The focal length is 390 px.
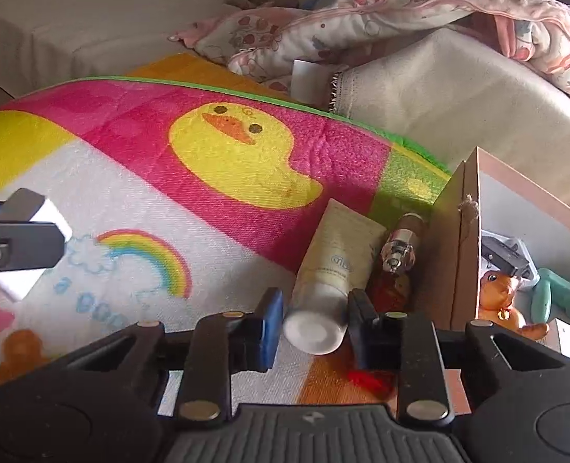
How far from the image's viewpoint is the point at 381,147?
35.4 cm

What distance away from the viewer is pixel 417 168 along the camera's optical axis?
350mm

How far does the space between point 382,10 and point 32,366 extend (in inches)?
17.47

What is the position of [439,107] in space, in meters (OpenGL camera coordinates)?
(0.157, 0.127, -0.360)

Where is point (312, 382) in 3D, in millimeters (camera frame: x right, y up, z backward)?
(12, -71, -172)

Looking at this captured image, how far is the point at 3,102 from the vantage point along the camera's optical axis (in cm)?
66.5

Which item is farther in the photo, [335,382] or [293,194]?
[293,194]

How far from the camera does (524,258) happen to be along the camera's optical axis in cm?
25.4

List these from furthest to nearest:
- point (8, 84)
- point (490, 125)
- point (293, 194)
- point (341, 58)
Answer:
1. point (8, 84)
2. point (341, 58)
3. point (490, 125)
4. point (293, 194)

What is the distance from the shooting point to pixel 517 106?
1.062 ft

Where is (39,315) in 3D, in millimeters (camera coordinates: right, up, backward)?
(-109, -39, -144)

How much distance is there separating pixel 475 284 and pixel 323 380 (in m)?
0.08

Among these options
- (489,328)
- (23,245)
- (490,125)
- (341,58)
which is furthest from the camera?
(341,58)

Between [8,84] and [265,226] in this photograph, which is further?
[8,84]

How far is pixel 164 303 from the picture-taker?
0.17 meters

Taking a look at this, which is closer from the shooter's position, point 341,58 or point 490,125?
point 490,125

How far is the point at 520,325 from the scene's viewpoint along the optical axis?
207 mm

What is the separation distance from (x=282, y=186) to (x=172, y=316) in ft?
0.43

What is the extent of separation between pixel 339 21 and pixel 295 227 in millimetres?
284

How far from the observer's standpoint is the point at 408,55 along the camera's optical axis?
33.5cm

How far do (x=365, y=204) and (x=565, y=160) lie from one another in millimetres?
243

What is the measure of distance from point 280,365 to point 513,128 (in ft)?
1.09

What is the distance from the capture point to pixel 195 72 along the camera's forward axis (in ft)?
1.21
